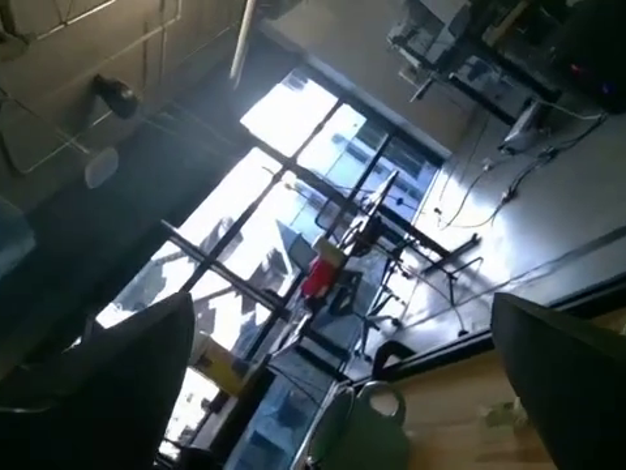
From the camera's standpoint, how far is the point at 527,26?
100.19 inches

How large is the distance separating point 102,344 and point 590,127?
2931 mm

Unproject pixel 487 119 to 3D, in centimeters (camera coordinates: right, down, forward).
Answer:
(176.8, -117.3, 432.1)

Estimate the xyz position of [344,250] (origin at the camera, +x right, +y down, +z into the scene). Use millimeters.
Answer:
(244, 115, 3271)

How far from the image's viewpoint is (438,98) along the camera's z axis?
454.3 cm

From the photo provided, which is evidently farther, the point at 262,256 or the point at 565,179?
the point at 262,256

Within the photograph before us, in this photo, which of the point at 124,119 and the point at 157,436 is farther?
the point at 124,119

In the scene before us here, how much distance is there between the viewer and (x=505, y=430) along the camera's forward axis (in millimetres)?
419

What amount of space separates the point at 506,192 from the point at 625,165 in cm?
103.4

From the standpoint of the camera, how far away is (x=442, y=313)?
2.75 meters

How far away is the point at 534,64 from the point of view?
266.9cm

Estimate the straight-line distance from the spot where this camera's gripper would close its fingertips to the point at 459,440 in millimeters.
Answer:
449

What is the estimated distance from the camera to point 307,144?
4.44m

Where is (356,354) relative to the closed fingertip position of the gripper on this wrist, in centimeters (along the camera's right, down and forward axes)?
(35.3, 97.4, 342.8)

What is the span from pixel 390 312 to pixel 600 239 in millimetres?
2019

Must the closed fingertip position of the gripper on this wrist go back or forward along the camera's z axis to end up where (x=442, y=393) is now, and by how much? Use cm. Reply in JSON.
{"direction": "forward", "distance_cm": 45.5}

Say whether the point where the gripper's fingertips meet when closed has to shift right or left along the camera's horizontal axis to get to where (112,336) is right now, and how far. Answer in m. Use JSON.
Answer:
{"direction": "left", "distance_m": 0.047}

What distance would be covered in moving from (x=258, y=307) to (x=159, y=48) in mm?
2382

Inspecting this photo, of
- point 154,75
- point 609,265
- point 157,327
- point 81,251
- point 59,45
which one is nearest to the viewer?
point 157,327

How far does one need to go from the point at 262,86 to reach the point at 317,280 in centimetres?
230.8

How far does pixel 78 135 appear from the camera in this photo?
3.23m

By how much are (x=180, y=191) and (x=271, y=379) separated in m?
2.72

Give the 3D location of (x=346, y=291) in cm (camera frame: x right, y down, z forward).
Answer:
(29.0, 49.6, 372.9)

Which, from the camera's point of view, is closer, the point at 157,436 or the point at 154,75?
the point at 157,436

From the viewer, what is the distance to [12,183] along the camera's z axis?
9.486 feet

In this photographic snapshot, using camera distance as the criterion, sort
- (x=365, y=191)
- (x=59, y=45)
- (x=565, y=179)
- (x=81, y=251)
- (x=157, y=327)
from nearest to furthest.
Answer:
(x=157, y=327) < (x=565, y=179) < (x=59, y=45) < (x=81, y=251) < (x=365, y=191)

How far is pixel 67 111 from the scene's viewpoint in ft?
9.87
